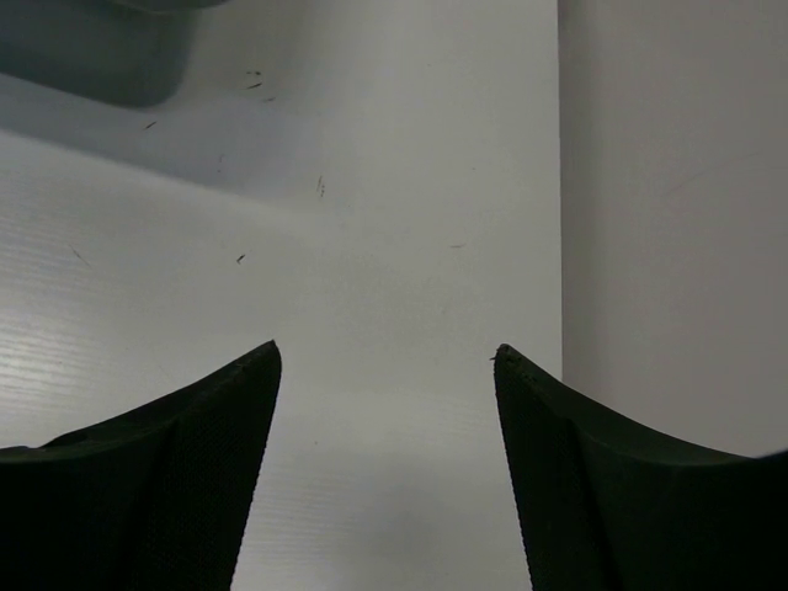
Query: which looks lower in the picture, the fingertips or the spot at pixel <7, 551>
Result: the spot at pixel <7, 551>
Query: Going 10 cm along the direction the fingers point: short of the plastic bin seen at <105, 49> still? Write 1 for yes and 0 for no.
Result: 1
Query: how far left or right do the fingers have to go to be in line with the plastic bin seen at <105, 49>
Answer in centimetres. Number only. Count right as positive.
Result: -18.7
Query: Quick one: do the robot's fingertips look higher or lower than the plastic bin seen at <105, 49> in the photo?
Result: lower
